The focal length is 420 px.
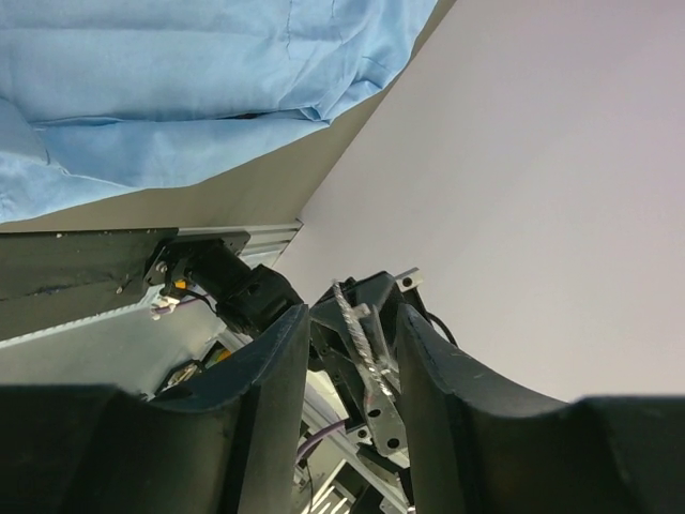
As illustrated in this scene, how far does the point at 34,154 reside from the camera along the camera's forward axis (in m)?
0.22

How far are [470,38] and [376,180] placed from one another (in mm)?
291

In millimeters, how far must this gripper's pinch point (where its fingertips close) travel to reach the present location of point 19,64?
230

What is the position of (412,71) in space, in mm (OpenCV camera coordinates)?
(116, -333, 744)

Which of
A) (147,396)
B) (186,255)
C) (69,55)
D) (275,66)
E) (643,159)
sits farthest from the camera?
(147,396)

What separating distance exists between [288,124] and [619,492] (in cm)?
46.3

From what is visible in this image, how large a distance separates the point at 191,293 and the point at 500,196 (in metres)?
0.53

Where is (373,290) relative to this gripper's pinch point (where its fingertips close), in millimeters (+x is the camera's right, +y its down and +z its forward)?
(13, -1, 78)

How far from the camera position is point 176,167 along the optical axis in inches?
13.34

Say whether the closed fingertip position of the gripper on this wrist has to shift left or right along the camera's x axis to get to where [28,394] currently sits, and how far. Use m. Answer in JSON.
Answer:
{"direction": "left", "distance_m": 0.027}

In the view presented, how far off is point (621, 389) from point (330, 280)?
546 mm

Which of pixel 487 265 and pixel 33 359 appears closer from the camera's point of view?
pixel 33 359

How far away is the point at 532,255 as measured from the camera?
2.369ft

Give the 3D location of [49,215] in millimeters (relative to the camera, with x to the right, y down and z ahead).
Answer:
(-228, -32, 315)

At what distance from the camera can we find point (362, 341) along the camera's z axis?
17.6 cm

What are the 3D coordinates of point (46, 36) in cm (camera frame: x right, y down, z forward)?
(-16.4, -12.0, 22.5)

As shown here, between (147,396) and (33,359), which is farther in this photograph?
(147,396)

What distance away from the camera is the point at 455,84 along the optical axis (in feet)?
2.40

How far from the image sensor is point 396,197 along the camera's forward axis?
77.4 cm

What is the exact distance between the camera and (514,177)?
2.360 ft

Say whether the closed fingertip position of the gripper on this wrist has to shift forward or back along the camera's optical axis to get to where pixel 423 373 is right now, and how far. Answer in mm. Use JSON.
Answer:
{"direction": "back", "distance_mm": 62}

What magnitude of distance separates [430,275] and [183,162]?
527 mm

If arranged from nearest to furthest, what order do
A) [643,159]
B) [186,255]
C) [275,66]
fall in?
[275,66] → [186,255] → [643,159]

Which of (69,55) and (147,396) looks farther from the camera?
(147,396)

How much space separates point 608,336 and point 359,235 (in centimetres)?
46.7

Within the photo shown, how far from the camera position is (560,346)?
2.378 ft

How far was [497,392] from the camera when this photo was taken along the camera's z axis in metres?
0.07
